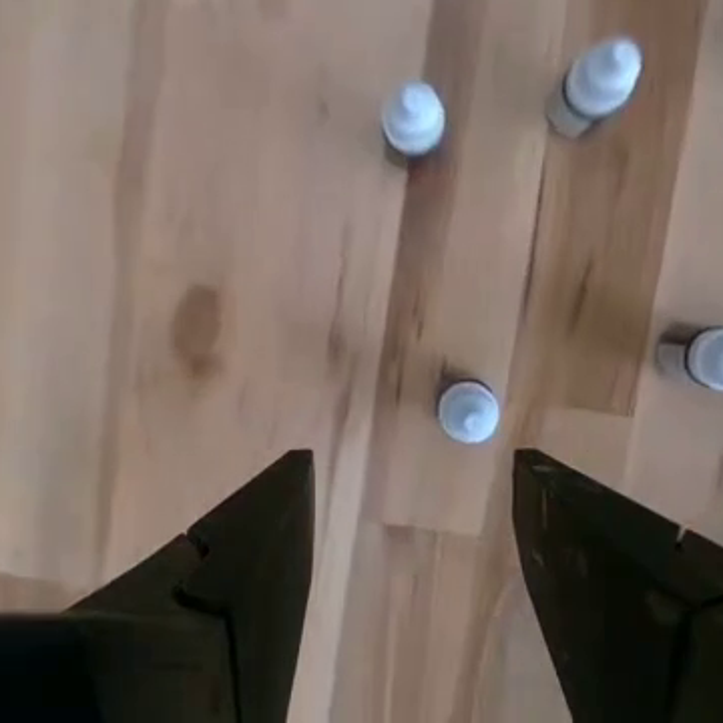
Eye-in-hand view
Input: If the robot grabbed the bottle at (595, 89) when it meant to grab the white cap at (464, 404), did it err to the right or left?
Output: right
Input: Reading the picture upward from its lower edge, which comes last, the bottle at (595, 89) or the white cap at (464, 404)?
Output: the bottle
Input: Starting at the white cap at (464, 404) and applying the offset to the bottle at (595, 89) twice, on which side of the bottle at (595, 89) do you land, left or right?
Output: right
